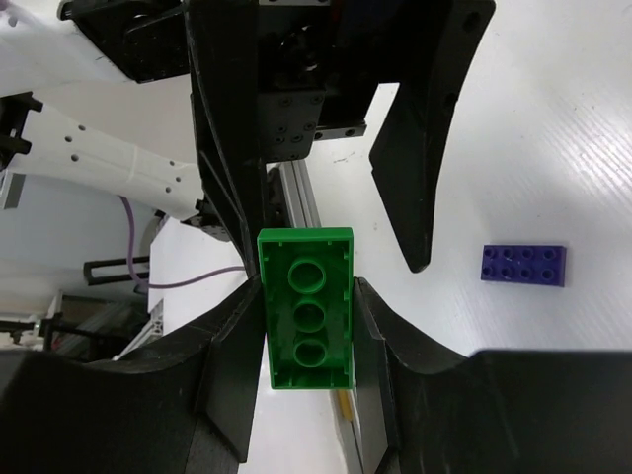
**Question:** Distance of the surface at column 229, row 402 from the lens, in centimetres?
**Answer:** Roughly 8.9 cm from the viewpoint.

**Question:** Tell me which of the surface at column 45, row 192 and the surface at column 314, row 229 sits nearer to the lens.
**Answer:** The surface at column 314, row 229, by the look of it.

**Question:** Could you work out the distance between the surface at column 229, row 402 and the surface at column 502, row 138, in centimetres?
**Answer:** That's roughly 35.4 cm.

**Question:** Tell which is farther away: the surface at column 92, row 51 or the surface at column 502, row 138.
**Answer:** The more distant is the surface at column 502, row 138.

